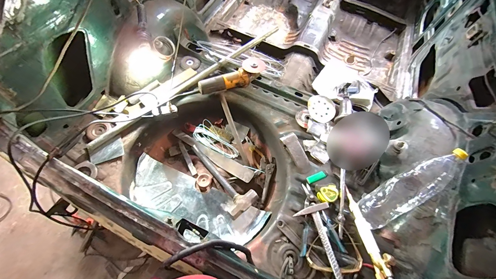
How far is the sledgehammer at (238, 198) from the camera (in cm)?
88.9
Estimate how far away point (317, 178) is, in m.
0.79
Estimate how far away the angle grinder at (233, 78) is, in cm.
92.1
